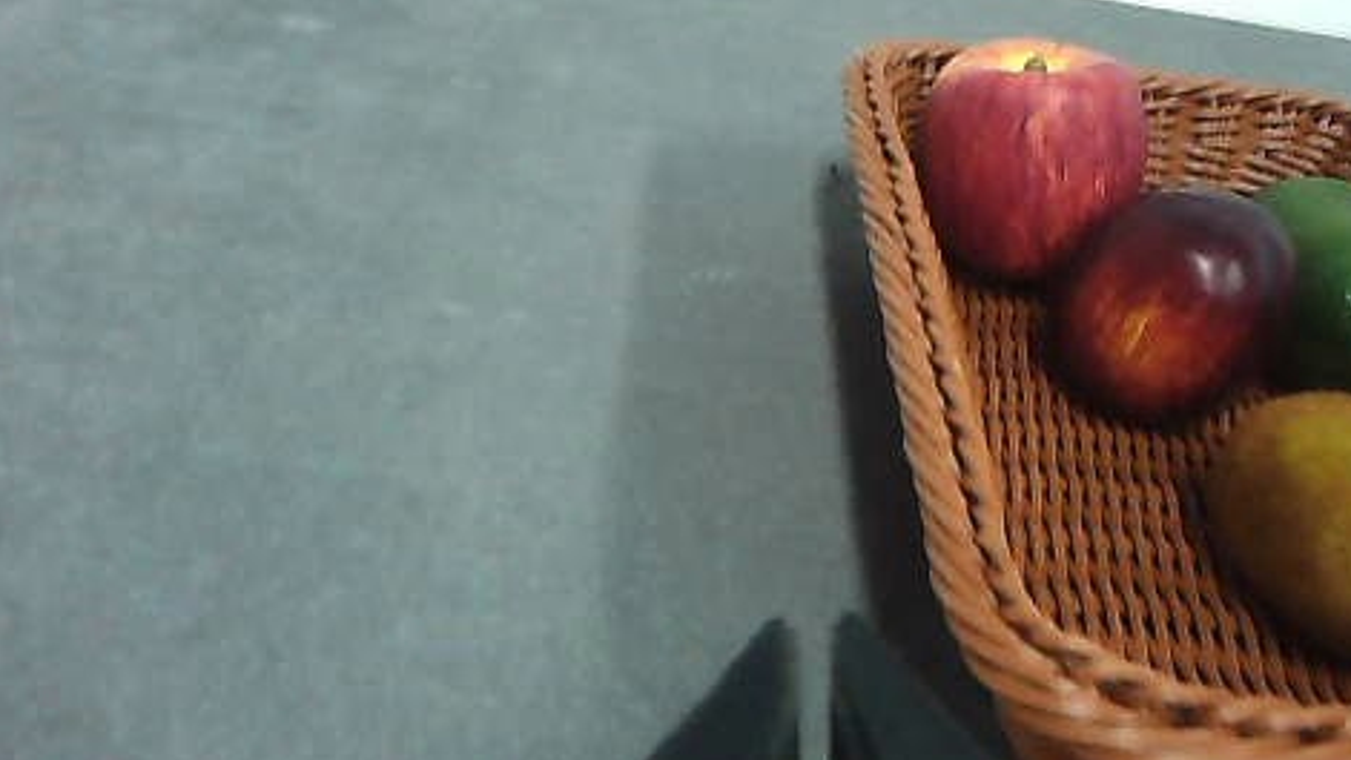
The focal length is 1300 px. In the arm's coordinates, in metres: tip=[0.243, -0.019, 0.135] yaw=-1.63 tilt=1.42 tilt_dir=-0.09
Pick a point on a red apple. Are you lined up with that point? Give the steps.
Red apple: at (1031, 156)
Spot straight below the gripper: below the picture
Offset right in the picture ≈ 0.069 m
Offset up in the picture ≈ 0.257 m
Picture right, in the arm's axes = (cos(yaw), sin(yaw)) = (cos(-1.63), sin(-1.63)) = (-0.059, -0.998)
Picture up, in the arm's axes = (-sin(yaw), cos(yaw)) = (0.998, -0.059)
Move = offset right × picture right + offset up × picture up = 0.069 × (-0.059, -0.998) + 0.257 × (0.998, -0.059) = (0.252, -0.084) m
New position = tip + move = (0.243, -0.019) + (0.252, -0.084) = (0.495, -0.103) m
Distance to move = √(0.252² + (-0.084)²) = 0.266 m
Lined up (within 0.02 m)? 0.266 ≥ 0.02, so no
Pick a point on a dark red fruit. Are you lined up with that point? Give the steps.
Dark red fruit: at (1168, 299)
Spot straight below the gripper: below the picture
Offset right in the picture ≈ 0.098 m
Offset up in the picture ≈ 0.199 m
Picture right, in the arm's axes = (cos(yaw), sin(yaw)) = (cos(-1.63), sin(-1.63)) = (-0.059, -0.998)
Picture up, in the arm's axes = (-sin(yaw), cos(yaw)) = (0.998, -0.059)
Move = offset right × picture right + offset up × picture up = 0.098 × (-0.059, -0.998) + 0.199 × (0.998, -0.059) = (0.193, -0.110) m
New position = tip + move = (0.243, -0.019) + (0.193, -0.110) = (0.436, -0.129) m
Distance to move = √(0.193² + (-0.110)²) = 0.222 m
Lined up (within 0.02 m)? 0.222 ≥ 0.02, so no
